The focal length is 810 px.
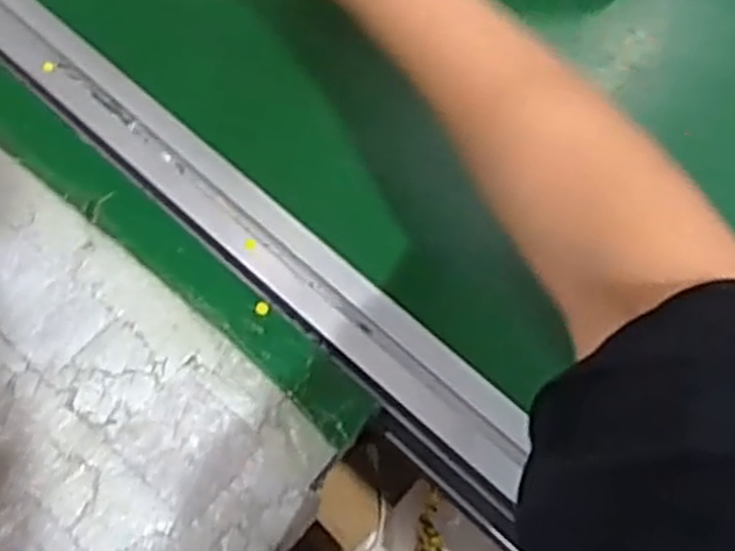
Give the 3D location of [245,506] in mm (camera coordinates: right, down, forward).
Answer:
(-61, 110, 403)

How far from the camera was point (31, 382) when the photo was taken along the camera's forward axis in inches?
15.54

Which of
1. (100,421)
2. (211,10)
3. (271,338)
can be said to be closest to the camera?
(100,421)

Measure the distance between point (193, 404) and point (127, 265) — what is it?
0.267 feet

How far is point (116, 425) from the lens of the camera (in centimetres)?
39.9

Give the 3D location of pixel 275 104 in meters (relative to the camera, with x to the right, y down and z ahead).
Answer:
(-0.068, -0.126, 0.588)

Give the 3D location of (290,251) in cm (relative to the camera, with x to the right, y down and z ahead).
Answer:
(-4.5, -1.4, 46.1)

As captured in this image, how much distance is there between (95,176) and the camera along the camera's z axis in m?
0.44

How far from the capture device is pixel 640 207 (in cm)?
35.8

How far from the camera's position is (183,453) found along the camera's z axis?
402 mm

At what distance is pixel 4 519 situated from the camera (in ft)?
1.22

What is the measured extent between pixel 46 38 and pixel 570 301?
0.34 m

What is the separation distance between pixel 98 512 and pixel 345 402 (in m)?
0.13

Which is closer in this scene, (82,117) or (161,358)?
(161,358)

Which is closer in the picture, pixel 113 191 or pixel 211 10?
pixel 113 191

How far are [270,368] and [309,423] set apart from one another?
0.03 m

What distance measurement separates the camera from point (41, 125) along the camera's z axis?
442mm

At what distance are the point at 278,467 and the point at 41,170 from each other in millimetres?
205

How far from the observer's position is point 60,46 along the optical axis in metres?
0.47

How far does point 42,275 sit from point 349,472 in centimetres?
51.8

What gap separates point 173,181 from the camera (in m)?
0.46

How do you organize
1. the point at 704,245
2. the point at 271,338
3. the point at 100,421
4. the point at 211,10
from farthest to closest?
the point at 211,10 → the point at 271,338 → the point at 100,421 → the point at 704,245
